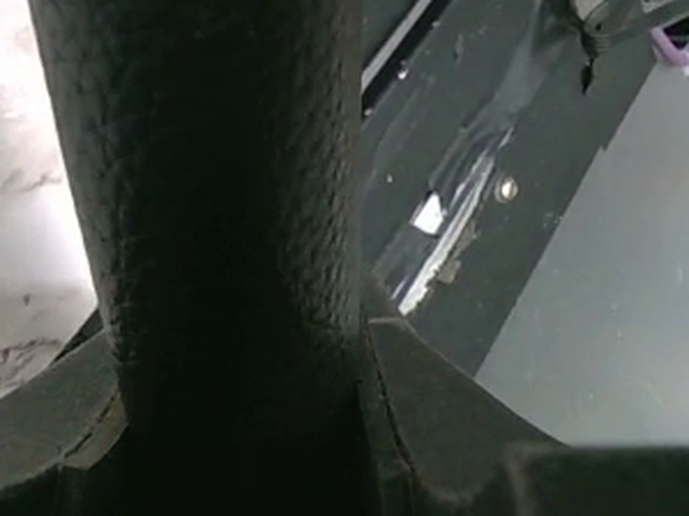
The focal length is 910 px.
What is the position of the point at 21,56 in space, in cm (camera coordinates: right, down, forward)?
(-7.7, -4.8, 21.0)

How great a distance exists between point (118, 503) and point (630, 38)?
390 mm

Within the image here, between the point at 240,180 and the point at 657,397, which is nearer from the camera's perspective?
the point at 240,180

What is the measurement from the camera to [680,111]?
48.3cm

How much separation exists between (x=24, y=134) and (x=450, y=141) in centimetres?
17.4

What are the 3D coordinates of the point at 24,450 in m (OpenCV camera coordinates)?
(-0.027, 0.016, 0.076)

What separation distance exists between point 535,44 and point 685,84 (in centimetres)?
15.3

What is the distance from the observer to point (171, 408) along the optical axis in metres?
0.079

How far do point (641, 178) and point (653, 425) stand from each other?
0.475 feet

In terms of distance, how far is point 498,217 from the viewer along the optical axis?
369 mm

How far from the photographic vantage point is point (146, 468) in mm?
87

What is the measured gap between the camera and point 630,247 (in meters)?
0.461

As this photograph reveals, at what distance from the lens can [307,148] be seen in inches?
2.63

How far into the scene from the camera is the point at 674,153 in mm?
483

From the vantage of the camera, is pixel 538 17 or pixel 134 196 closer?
pixel 134 196

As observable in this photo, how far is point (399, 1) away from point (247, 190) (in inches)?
10.16

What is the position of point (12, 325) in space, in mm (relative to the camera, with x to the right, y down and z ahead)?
(-82, 17, 221)

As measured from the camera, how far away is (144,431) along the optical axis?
82 mm

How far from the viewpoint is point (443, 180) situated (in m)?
0.340

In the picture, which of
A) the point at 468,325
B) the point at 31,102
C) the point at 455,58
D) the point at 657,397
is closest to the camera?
the point at 31,102

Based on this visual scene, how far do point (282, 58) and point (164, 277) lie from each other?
0.065ft

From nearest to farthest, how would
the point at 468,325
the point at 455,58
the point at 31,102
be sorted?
the point at 31,102 < the point at 455,58 < the point at 468,325
